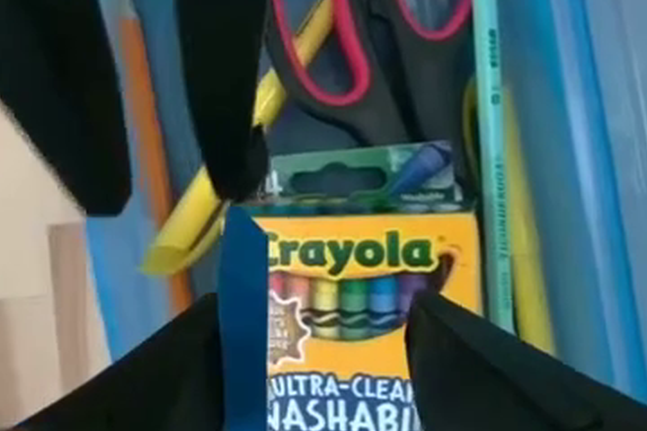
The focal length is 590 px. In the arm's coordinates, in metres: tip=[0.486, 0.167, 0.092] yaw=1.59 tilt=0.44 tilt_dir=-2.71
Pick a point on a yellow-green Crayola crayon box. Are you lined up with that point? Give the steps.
Yellow-green Crayola crayon box: at (353, 376)
Going straight down, the gripper lands at: (338, 289)
Error right in the picture ≈ 0.004 m
Error up in the picture ≈ -0.024 m
Picture right, in the arm's axes = (cos(yaw), sin(yaw)) = (cos(1.59), sin(1.59)) = (-0.019, 1.000)
Picture up, in the arm's axes = (-sin(yaw), cos(yaw)) = (-1.000, -0.019)
Move = error right · picture right + error up · picture up = 0.004 · (-0.019, 1.000) + (-0.024) · (-1.000, -0.019) = (0.024, 0.004) m
New position = tip + move = (0.486, 0.167) + (0.024, 0.004) = (0.510, 0.171) m
Length of the move = √(0.024² + 0.004²) = 0.024 m
Lined up (within 0.02 m)? 0.024 ≥ 0.02, so no
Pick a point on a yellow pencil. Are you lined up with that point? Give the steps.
Yellow pencil: at (191, 225)
Going straight down, the gripper lands at: (338, 289)
Error right in the picture ≈ -0.049 m
Error up in the picture ≈ 0.019 m
Picture right, in the arm's axes = (cos(yaw), sin(yaw)) = (cos(1.59), sin(1.59)) = (-0.019, 1.000)
Picture up, in the arm's axes = (-sin(yaw), cos(yaw)) = (-1.000, -0.019)
Move = error right · picture right + error up · picture up = -0.049 · (-0.019, 1.000) + 0.019 · (-1.000, -0.019) = (-0.018, -0.049) m
New position = tip + move = (0.486, 0.167) + (-0.018, -0.049) = (0.468, 0.118) m
Length of the move = √((-0.018)² + (-0.049)²) = 0.052 m
Lined up (within 0.02 m)? 0.052 ≥ 0.02, so no
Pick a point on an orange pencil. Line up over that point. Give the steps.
Orange pencil: at (148, 124)
Going straight down, the gripper lands at: (338, 289)
Error right in the picture ≈ -0.067 m
Error up in the picture ≈ 0.053 m
Picture right, in the arm's axes = (cos(yaw), sin(yaw)) = (cos(1.59), sin(1.59)) = (-0.019, 1.000)
Picture up, in the arm's axes = (-sin(yaw), cos(yaw)) = (-1.000, -0.019)
Move = error right · picture right + error up · picture up = -0.067 · (-0.019, 1.000) + 0.053 · (-1.000, -0.019) = (-0.052, -0.068) m
New position = tip + move = (0.486, 0.167) + (-0.052, -0.068) = (0.434, 0.099) m
Length of the move = √((-0.052)² + (-0.068)²) = 0.086 m
Lined up before the move (within 0.02 m)? 0.086 ≥ 0.02, so no
